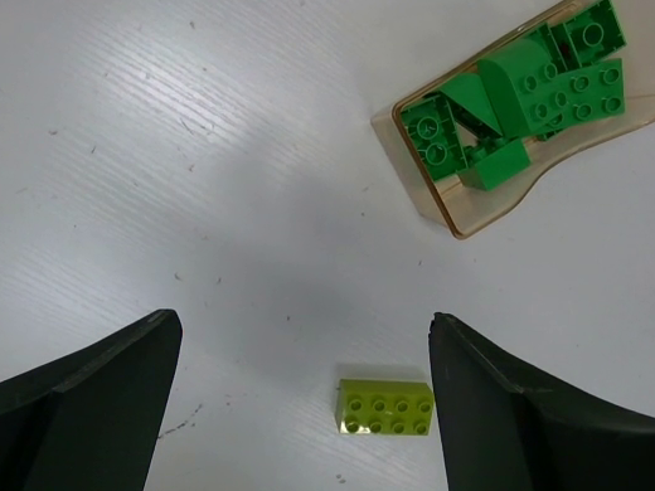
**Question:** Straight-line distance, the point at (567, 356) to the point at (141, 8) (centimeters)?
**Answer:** 36.4 cm.

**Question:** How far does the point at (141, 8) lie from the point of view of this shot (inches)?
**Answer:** 11.0 in.

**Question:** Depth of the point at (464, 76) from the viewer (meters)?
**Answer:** 0.279 m.

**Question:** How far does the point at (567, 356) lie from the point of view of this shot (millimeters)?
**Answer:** 363 mm.

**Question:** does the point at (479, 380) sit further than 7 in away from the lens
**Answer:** No.

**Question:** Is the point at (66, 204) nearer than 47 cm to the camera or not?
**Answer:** Yes.

